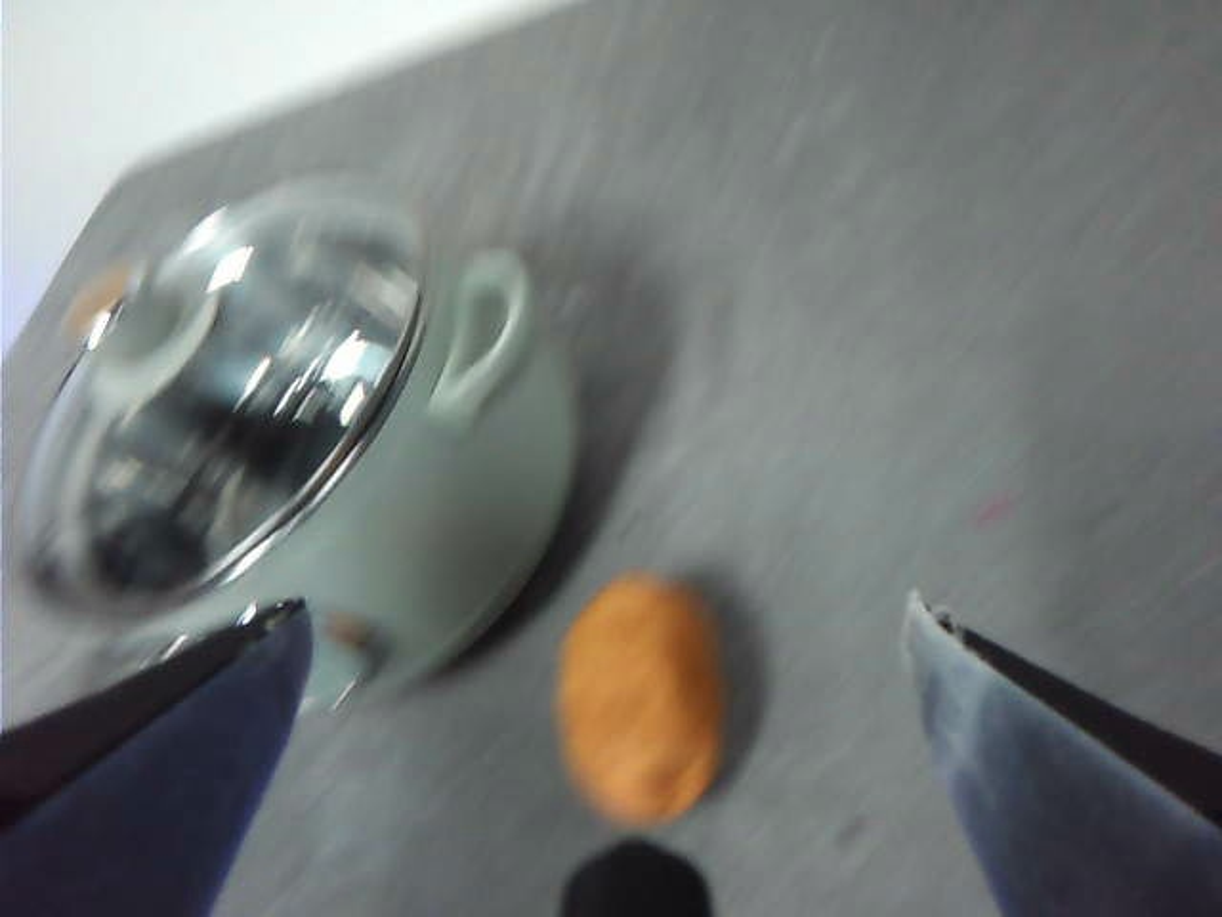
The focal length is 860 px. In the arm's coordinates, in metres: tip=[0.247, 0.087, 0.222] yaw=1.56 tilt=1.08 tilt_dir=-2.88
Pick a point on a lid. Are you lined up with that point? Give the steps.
Lid: at (176, 469)
Going straight down, the gripper lands at: (910, 884)
Offset right in the image ≈ -0.311 m
Offset up in the image ≈ 0.201 m
Image right, in the arm's axes = (cos(yaw), sin(yaw)) = (cos(1.56), sin(1.56)) = (0.011, 1.000)
Image up, in the arm's axes = (-sin(yaw), cos(yaw)) = (-1.000, 0.011)
Move = offset right × image right + offset up × image up = -0.311 × (0.011, 1.000) + 0.201 × (-1.000, 0.011) = (-0.204, -0.309) m
Target = tip + move = (0.247, 0.087) + (-0.204, -0.309) = (0.043, -0.222) m
Distance to move = √((-0.204)² + (-0.309)²) = 0.370 m
Lined up (within 0.02 m)? 0.370 ≥ 0.02, so no
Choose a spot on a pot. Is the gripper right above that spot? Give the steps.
Pot: at (308, 411)
Going straight down, the gripper lands at: (910, 884)
Offset right in the image ≈ -0.248 m
Offset up in the image ≈ 0.229 m
Image right, in the arm's axes = (cos(yaw), sin(yaw)) = (cos(1.56), sin(1.56)) = (0.011, 1.000)
Image up, in the arm's axes = (-sin(yaw), cos(yaw)) = (-1.000, 0.011)
Move = offset right × image right + offset up × image up = -0.248 × (0.011, 1.000) + 0.229 × (-1.000, 0.011) = (-0.232, -0.245) m
Target = tip + move = (0.247, 0.087) + (-0.232, -0.245) = (0.015, -0.158) m
Distance to move = √((-0.232)² + (-0.245)²) = 0.337 m
Lined up (within 0.02 m)? 0.337 ≥ 0.02, so no
